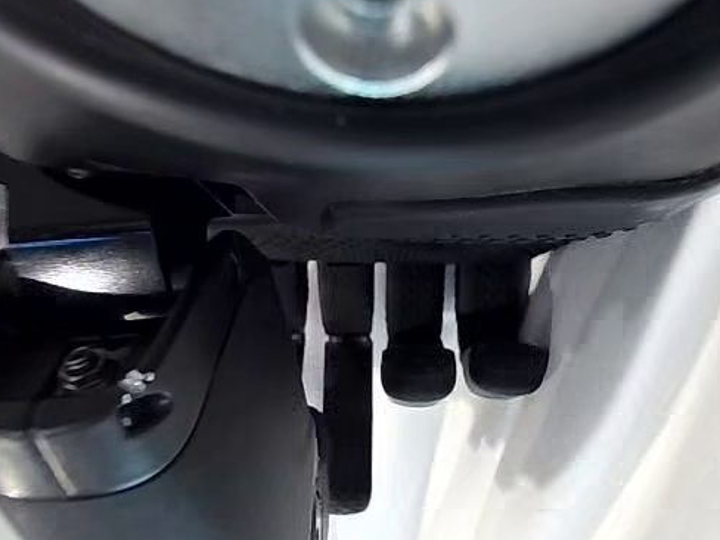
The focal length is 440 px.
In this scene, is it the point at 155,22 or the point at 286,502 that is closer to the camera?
the point at 155,22

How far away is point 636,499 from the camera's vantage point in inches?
6.45

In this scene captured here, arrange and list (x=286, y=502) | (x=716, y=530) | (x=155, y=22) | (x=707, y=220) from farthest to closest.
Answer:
(x=716, y=530)
(x=707, y=220)
(x=286, y=502)
(x=155, y=22)

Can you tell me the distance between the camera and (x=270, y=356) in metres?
0.066

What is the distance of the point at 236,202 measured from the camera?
0.220 feet

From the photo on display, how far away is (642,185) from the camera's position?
0.064m

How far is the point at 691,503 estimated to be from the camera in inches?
5.84

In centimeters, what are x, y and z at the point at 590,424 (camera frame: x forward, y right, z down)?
(11.6, 6.1, 4.1)

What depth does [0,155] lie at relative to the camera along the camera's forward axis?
60 millimetres

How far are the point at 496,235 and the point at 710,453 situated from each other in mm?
130

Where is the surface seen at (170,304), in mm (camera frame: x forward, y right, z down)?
(56, -24, 4)

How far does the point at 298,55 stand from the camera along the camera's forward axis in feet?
0.158

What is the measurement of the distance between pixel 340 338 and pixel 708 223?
93mm

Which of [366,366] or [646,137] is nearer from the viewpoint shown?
[646,137]

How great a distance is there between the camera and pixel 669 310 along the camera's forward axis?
0.106 meters

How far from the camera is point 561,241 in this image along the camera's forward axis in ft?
0.304

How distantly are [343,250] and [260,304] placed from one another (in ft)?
0.086

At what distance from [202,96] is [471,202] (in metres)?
0.036

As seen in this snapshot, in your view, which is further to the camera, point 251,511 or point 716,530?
point 716,530

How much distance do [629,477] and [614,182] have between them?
128 mm

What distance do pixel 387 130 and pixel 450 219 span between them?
0.019m

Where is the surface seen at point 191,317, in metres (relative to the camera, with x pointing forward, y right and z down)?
(0.053, -0.020, 0.006)

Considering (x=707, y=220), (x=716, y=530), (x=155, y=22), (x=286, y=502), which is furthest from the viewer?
(x=716, y=530)
